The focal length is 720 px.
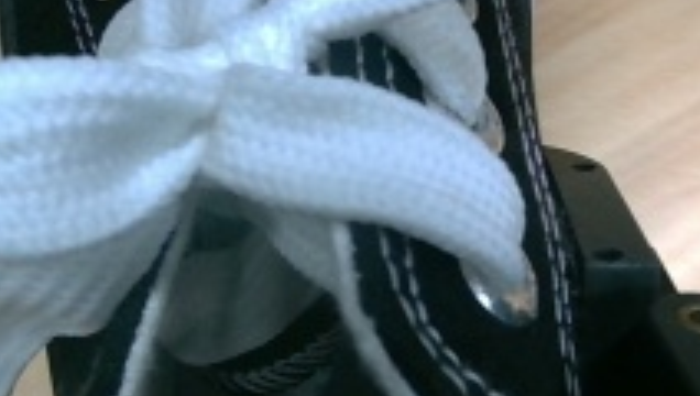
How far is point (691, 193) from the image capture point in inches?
6.14

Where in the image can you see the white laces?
[176, 136]

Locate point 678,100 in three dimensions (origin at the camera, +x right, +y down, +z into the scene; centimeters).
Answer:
(7.6, -2.3, 15.7)

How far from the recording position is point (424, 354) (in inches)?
2.58

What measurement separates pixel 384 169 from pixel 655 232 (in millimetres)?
111

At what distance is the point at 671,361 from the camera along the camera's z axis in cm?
6.7

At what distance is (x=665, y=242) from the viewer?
155 millimetres

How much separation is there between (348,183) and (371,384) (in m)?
0.021

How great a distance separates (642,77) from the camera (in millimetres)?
157

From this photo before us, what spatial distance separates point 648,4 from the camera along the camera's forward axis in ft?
0.520

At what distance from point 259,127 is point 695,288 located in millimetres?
125

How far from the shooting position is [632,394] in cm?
7.7

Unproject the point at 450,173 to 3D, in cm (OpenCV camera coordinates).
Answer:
(1.0, -0.2, 6.7)

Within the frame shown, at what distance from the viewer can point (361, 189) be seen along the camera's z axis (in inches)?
2.58
